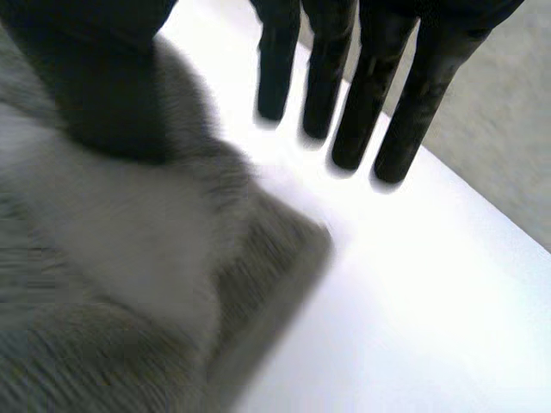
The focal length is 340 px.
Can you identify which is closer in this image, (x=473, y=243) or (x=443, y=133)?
(x=473, y=243)

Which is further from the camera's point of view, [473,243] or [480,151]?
[480,151]

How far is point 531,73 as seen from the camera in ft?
1.43

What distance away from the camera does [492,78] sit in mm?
460

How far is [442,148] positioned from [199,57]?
1.254 feet

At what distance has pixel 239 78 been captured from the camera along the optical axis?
1.231 ft

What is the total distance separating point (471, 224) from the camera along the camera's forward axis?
0.40 metres

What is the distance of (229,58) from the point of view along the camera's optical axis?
40.1cm

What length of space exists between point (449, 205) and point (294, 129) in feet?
0.72

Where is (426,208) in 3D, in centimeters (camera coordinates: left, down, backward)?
(-16.8, 0.5, -36.9)

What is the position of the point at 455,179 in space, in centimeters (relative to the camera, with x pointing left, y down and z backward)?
(-26.6, -3.5, -48.9)

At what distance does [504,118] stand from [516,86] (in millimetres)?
42

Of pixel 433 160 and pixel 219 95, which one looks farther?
pixel 433 160

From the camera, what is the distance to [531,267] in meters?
0.41

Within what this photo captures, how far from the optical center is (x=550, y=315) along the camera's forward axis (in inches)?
13.40

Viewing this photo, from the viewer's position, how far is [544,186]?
46.4 cm

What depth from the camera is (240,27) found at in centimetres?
50.4

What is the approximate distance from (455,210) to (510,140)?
16.0cm

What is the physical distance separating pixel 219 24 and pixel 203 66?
153mm

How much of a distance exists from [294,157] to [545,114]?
37.0 cm

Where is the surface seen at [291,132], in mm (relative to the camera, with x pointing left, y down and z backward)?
(-19, -70, -335)
